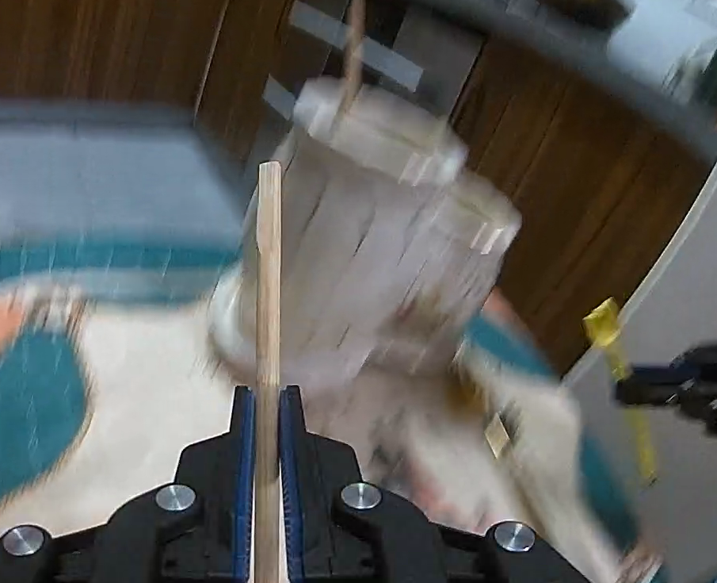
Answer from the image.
[request] Along the camera's optical axis, how much farther is point (148, 76) than point (512, 452), in m? No need to be exact.
[reply] 1.08 metres
[request] Checking: how far is point (497, 243) from point (148, 76), in m? No need to be exact.
[reply] 1.53 metres
[request] Give me the range from the camera to point (395, 465). In m, please. No need to be exact.
[reply] 0.27 metres
[request] I'd like the distance from the camera to point (497, 243). In m, please. No need to be exact.
[reply] 0.28 metres
[request] Camera distance of point (366, 204), in m? No need to be exact.
[reply] 0.21 metres
[request] What's the z-distance of point (230, 264) from the camera, in m? No need to be exact.
[reply] 0.34 metres
[request] How far is point (49, 146) from where the picture was taken, in m? No need to be exact.
[reply] 1.26 metres
